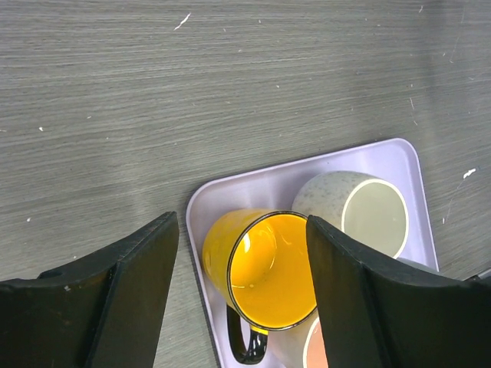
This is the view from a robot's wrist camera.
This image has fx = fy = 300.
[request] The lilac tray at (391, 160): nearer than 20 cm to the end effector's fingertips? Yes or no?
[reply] No
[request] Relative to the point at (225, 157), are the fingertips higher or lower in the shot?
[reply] The fingertips are lower in the shot.
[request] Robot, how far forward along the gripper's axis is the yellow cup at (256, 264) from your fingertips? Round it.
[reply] 0.04 m in the pointing direction.
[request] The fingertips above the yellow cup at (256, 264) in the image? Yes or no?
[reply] Yes.
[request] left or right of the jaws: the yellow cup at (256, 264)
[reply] Right, I think.
